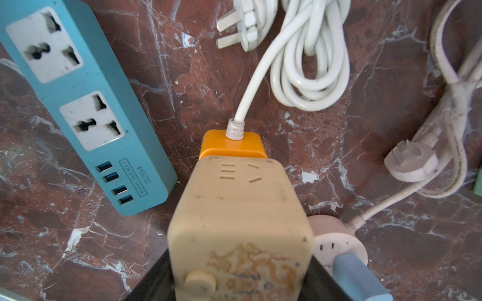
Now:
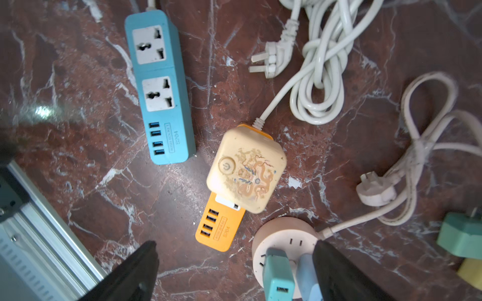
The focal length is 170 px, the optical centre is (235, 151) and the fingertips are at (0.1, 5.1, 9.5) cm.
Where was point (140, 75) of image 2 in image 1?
[52, 100]
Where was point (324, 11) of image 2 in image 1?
out of view
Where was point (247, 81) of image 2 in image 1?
[219, 62]
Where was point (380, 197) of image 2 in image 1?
[423, 170]
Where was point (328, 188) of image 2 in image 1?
[350, 171]
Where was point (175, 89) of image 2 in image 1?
[116, 107]
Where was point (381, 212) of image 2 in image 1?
[420, 185]
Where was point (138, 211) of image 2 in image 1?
[129, 264]
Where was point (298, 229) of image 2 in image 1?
[327, 232]
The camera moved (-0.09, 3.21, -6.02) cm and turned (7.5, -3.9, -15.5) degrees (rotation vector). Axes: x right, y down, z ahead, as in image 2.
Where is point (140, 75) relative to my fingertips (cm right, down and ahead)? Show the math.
Same point in image 1: (52, 100)
Lens distortion: small
With the camera's turn undone = (52, 100) rotated by (-7.5, 3.9, 15.5) degrees = (97, 85)
Disparity in x = 97 - 140 = -43 px
Pixels from centre = 97 - 235 = -138 px
Depth = (focal length × move right - pixels from centre × move ahead) / disparity = (170 × (-0.09) - (-138) × (-6.02)) / (-43) = (-15.3 - 830.76) / (-43) = -846.06 / (-43) = 19.7 cm
Right of the camera ≈ -11.1 cm
Down from the camera ≈ -8.3 cm
Offset = (right, down, depth) - fingertips = (-11.1, -8.3, 19.7) - (0.1, 5.1, 9.5) = (-11.2, -13.4, 10.2) cm
Between the fingers? no
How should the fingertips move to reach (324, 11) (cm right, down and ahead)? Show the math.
Same point in image 1: out of view, so can't triangulate
Estimated depth ≈ 18.6 cm
Right of the camera ≈ 9.9 cm
Down from the camera ≈ -14.4 cm
Offset = (right, down, depth) - fingertips = (9.9, -14.4, 18.6) - (0.1, 5.1, 9.5) = (9.8, -19.5, 9.1) cm
Between the fingers? no
